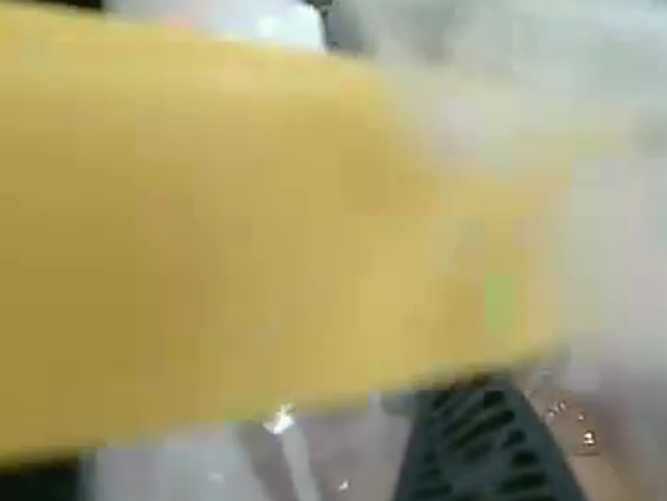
Tell me the distance between the camera and the spot at (457, 434). Use mm. The spot at (457, 434) appears at a camera distance of 100 mm.
Looking at this photo, is the spot at (428, 469) or the spot at (31, 235) farther from where the picture was taken? In terms of distance to the camera, between the spot at (428, 469) and the spot at (31, 235) the larger belongs to the spot at (428, 469).
How much more depth does the spot at (450, 392) have than the spot at (73, 191), in mm? Behind the spot at (73, 191), at a greater camera distance, sits the spot at (450, 392), by 46 mm.
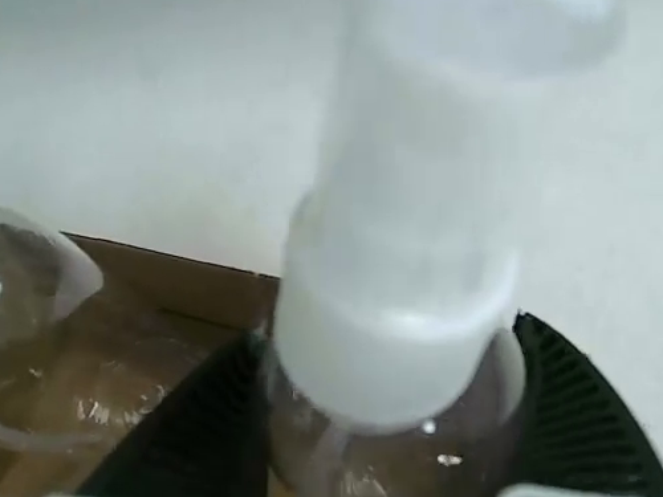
Tell me the distance between the camera and the spot at (85, 203). Use mm. The spot at (85, 203) appears at a camera distance of 203 mm.
Looking at this photo, is the spot at (645, 366) or the spot at (101, 64) farther from where the picture was taken? In terms of distance to the camera, between the spot at (645, 366) and the spot at (101, 64) the larger belongs to the spot at (101, 64).
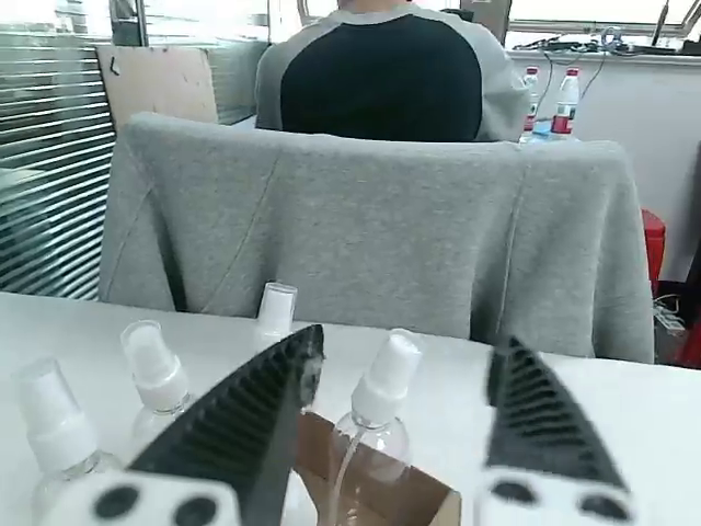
Tell me the distance between the camera and the spot at (663, 378). Use mm. The spot at (663, 378) appears at a camera distance of 440 mm.
Looking at this photo, is the spot at (533, 381) or the spot at (424, 338) farther from where the picture was taken? In terms of distance to the camera, between the spot at (533, 381) and the spot at (424, 338) the larger belongs to the spot at (424, 338).
